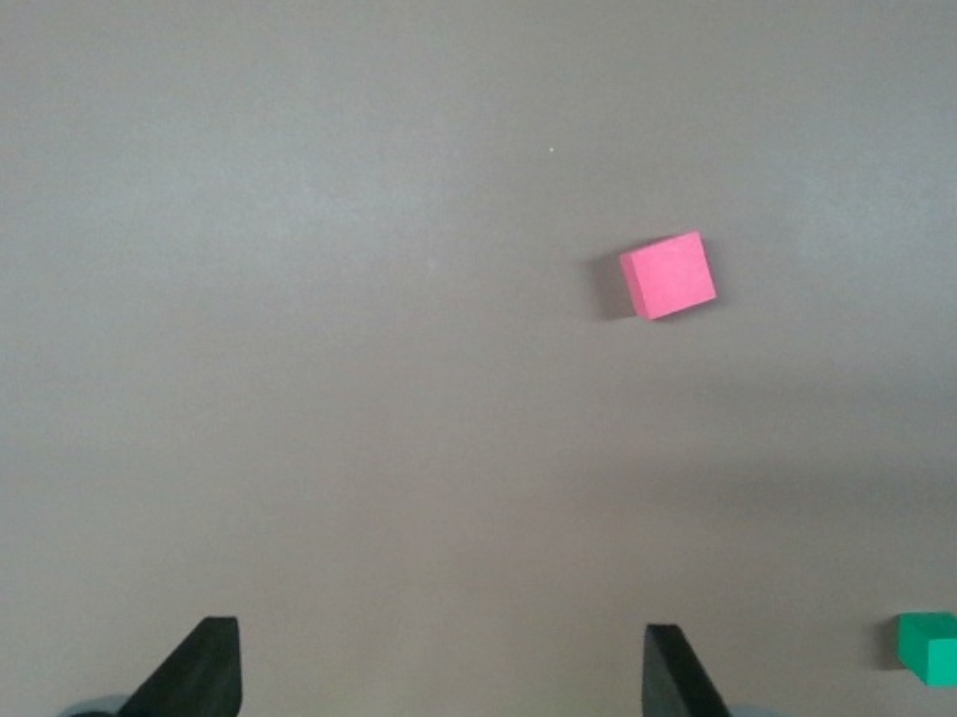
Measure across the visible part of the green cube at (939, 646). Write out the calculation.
Real size: about 7.0 cm
Edge pixels: (939, 613), (939, 687)
Size in the image = 687 - 613 = 74 px
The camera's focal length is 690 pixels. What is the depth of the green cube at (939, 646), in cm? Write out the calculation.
Depth = focal length * real size / size in the image = 690 * 7.0 / 74 = 65.3 cm
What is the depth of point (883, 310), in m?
0.636
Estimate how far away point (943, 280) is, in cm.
62.8
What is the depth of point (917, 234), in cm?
62.2
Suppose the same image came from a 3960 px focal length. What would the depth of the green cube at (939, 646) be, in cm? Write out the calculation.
Depth = focal length * real size / size in the image = 3960 * 7.0 / 74 = 374.6 cm
